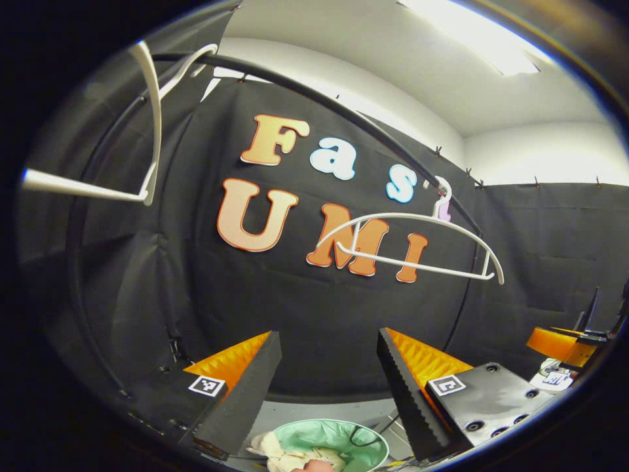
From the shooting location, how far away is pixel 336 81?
43.92 inches

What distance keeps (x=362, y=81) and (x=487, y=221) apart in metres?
1.521

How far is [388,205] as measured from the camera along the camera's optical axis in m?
0.942

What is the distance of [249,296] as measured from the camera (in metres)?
0.858

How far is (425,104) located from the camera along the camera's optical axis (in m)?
1.484

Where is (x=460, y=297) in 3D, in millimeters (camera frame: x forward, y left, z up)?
(1029, -914, -445)

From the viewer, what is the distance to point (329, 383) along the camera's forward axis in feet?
3.072

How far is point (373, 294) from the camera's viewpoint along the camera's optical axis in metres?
0.939

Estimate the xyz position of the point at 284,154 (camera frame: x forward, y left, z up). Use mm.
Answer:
(865, 141, 412)

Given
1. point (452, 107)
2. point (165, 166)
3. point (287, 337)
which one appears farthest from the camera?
point (452, 107)

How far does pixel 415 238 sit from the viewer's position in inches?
38.24

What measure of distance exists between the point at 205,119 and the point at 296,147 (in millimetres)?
495

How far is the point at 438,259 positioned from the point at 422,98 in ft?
5.774

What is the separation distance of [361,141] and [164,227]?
3.346ft

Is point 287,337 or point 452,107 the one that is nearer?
point 287,337

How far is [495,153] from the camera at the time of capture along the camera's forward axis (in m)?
1.381

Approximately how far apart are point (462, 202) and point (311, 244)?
3.358 ft

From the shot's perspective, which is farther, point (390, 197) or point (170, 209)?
point (390, 197)

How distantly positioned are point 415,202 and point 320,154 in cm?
53.7

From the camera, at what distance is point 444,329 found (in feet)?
3.354

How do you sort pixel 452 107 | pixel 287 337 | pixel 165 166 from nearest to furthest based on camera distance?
pixel 165 166 < pixel 287 337 < pixel 452 107

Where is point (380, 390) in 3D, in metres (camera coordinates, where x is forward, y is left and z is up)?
(0.975, -0.410, -1.164)

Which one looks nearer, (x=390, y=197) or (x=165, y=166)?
(x=165, y=166)
